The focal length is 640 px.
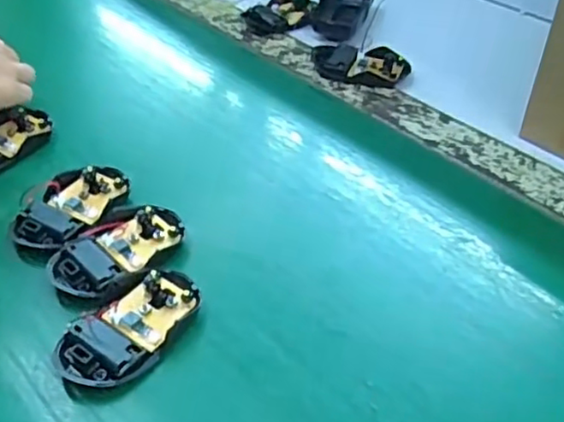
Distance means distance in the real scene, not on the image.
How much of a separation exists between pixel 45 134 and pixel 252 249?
0.239 m

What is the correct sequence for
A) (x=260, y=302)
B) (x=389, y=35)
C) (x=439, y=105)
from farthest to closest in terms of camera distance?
(x=389, y=35) > (x=439, y=105) > (x=260, y=302)

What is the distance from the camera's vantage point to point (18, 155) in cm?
54.1

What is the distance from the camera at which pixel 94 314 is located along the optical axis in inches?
15.76

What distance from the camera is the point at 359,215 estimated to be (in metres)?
0.472

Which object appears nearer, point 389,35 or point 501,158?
point 501,158

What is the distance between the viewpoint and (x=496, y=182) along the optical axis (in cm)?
49.9

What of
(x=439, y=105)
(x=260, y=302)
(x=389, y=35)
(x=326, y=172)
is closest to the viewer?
(x=260, y=302)

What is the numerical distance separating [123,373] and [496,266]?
25.3cm

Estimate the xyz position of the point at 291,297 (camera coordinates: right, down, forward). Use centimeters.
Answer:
(0.6, 5.6, 41.1)

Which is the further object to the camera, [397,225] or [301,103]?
[301,103]

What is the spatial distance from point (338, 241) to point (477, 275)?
0.320 ft

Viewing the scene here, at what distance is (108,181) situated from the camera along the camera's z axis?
49.9 centimetres

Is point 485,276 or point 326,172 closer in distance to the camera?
point 485,276

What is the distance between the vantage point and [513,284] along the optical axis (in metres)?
0.419

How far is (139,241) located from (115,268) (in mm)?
31

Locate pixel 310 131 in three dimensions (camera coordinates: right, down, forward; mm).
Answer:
(25, -70, 560)

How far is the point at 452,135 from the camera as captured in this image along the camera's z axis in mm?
547

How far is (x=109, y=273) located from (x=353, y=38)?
37.5 cm

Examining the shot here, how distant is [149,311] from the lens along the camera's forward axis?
1.330 feet

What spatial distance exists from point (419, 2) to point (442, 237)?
1.304 ft

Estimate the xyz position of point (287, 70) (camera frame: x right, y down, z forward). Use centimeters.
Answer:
(0.6, -14.2, 64.4)

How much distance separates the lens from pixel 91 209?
0.481 m
